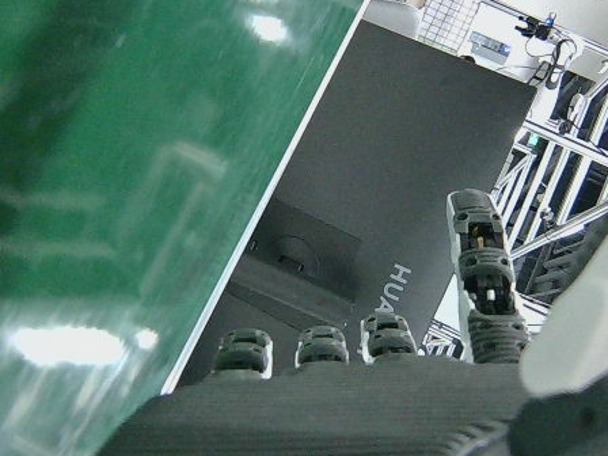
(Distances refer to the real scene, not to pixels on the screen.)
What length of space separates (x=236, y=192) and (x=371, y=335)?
8.4cm

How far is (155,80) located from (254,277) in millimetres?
493

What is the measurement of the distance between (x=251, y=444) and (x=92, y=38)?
7.0cm

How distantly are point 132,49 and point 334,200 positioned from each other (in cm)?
56.4

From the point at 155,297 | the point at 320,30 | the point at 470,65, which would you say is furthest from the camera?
the point at 470,65

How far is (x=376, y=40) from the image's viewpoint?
0.65 metres

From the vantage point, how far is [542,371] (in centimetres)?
7.7

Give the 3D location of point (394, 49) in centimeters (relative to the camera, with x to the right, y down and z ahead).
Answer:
(9.4, -18.7, 64.7)

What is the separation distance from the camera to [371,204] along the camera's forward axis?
0.67 metres

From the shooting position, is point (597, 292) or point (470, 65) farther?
point (470, 65)

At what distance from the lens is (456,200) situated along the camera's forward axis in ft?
0.69

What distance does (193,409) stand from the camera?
9.4 centimetres

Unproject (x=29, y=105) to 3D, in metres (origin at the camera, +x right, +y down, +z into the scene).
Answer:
(-0.042, -0.019, 0.099)

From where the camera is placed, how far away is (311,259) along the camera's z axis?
0.69 meters

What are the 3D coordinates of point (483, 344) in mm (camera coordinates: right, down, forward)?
(50, 32, 173)

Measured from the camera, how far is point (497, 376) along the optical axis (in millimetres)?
96

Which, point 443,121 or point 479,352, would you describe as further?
point 443,121

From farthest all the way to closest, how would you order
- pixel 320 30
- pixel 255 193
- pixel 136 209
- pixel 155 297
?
pixel 255 193
pixel 320 30
pixel 155 297
pixel 136 209

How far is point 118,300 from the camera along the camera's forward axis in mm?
181

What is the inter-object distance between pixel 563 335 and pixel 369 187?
59.5 cm

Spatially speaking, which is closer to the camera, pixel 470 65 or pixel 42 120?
pixel 42 120

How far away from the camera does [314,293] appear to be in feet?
2.03

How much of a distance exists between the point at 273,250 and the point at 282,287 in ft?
0.31
